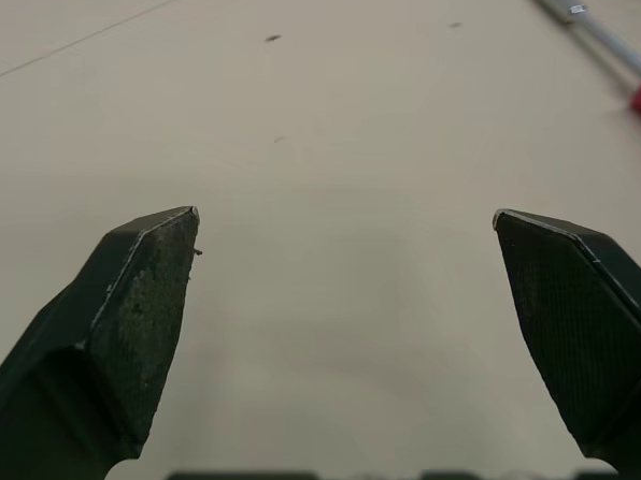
Compared with pixel <569, 34>, is pixel <575, 406> closer to the camera? (Y/N)
Y
Let me know the depth of pixel <120, 301>. Reply in plain English.
The estimated depth of pixel <120, 301> from the camera is 6.2 cm.
How far from pixel <569, 34> is pixel <575, 406>? Reply in plain English.
Pixel <575, 406> and pixel <569, 34> are 23.1 cm apart.
Tell me how far into the scene pixel <125, 404> sits, measured from the camera. Reply in plain English.
The depth of pixel <125, 404> is 6.2 cm.
how far apart pixel <604, 365> and pixel <125, 404>
Reply in plain English.
Between pixel <604, 365> and pixel <125, 404>, the distance is 7.2 cm.
What depth does the camera see pixel <139, 233> at? Reply in plain English.
Pixel <139, 233> has a depth from the camera of 7.0 cm.
Measure how far pixel <120, 301> and pixel <12, 371> are from each other. Reply in plain English.
Pixel <120, 301> and pixel <12, 371> are 1.5 cm apart.
Find the distance between pixel <604, 365> and the camera. Reply in plain English.
The z-distance from the camera to pixel <604, 365> is 6.2 cm.
